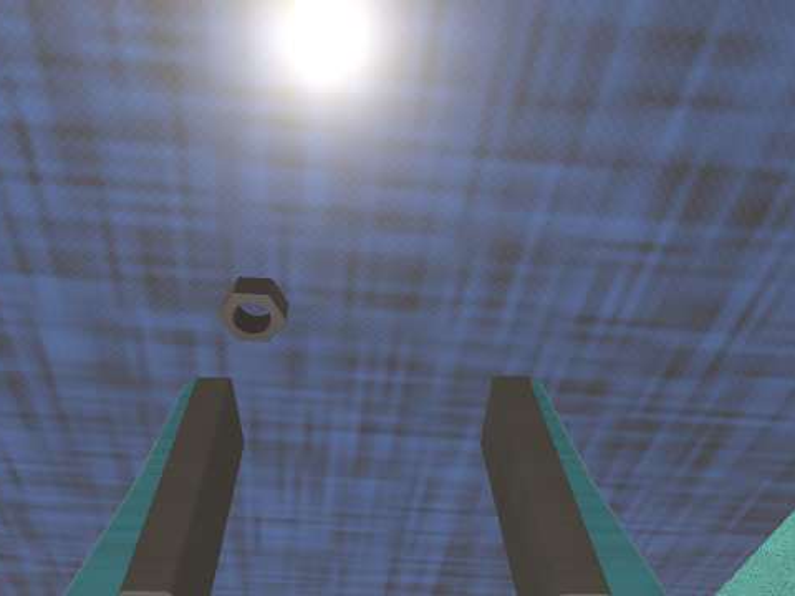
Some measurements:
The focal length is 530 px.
<question>Gripper needs to go left or right to reach the nut?
1) right
2) left</question>
<answer>2</answer>
<question>If the hand keeps moving straight where it points, how far until the fingertips are level with the nut?
1) 19.1 cm
2) 2.4 cm
3) 9.6 cm
4) 4.8 cm</question>
<answer>2</answer>
<question>Estimate the distance between the camera and the spot at (216, 57).
1) 39.7 cm
2) 82.8 cm
3) 19.0 cm
4) 9.1 cm</question>
<answer>4</answer>
<question>how much further does the gripper need to advance to be level with the spot at (330, 419)
1) 2.7 cm
2) 1.6 cm
3) 0.9 cm</question>
<answer>1</answer>
<question>To get my fingers lined up with the spot at (216, 57), which way and how far do I move sideways?
1) right by 2.6 cm
2) left by 2.6 cm</question>
<answer>2</answer>
<question>The gripper needs to line up with the spot at (330, 419); what side-to-side move does that take, in cm?</question>
<answer>Left by 0.8 cm.</answer>
